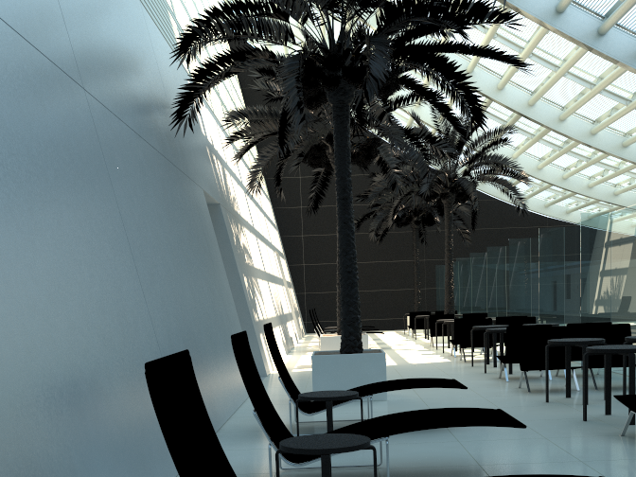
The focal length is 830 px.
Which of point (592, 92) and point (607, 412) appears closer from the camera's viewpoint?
point (607, 412)

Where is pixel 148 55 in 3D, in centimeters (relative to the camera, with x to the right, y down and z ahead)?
(-227, -239, 1184)

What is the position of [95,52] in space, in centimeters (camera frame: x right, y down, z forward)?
(-209, -170, 833)

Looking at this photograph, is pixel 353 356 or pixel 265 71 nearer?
pixel 353 356

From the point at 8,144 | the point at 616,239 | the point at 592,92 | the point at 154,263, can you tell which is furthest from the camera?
the point at 592,92

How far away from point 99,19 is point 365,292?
91.1 ft

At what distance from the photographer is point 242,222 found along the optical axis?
1936 centimetres

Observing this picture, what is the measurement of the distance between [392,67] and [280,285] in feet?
52.7

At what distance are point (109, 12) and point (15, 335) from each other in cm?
635

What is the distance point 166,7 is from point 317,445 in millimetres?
12624

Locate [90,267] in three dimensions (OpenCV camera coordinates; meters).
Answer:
(-1.59, 0.21, 5.88)

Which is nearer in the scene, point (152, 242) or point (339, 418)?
point (152, 242)

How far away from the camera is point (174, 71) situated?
14.4 m

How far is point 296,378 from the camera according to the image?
48.5 ft

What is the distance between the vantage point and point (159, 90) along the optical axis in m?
12.0

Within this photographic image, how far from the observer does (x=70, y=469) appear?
4283mm

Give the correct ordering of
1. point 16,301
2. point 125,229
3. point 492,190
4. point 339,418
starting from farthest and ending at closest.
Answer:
point 492,190 > point 339,418 > point 125,229 > point 16,301

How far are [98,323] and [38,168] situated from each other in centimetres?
105

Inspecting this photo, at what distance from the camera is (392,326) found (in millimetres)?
36026

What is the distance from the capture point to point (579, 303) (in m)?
15.5

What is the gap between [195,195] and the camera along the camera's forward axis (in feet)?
41.1

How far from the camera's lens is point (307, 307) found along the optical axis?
3615cm

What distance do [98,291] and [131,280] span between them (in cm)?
105
